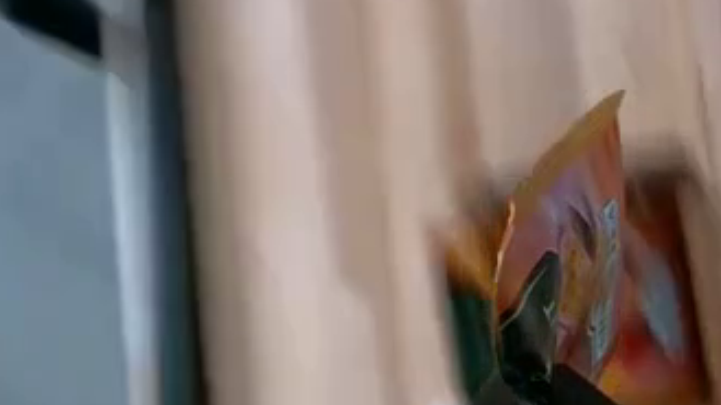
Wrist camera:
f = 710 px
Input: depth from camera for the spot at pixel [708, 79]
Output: 27 cm
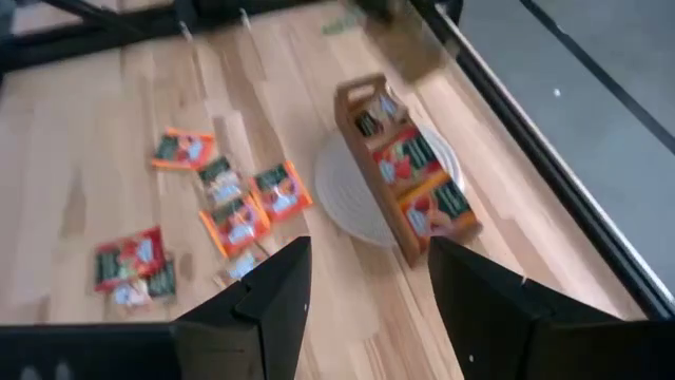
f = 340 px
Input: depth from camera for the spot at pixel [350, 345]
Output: 36 cm
